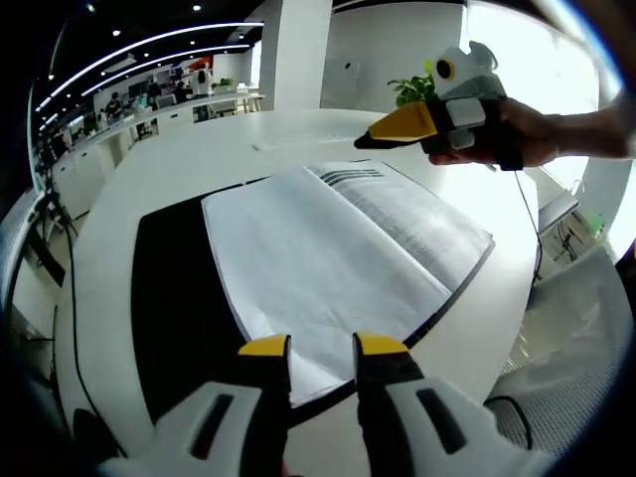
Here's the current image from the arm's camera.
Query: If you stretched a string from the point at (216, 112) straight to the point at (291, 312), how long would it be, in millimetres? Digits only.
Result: 4442
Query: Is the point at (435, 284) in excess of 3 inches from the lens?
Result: yep
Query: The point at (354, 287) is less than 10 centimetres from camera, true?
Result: nope
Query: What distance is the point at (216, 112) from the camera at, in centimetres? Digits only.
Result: 319.7
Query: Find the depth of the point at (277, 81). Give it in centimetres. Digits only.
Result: 209.8
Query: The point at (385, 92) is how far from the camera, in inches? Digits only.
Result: 89.7
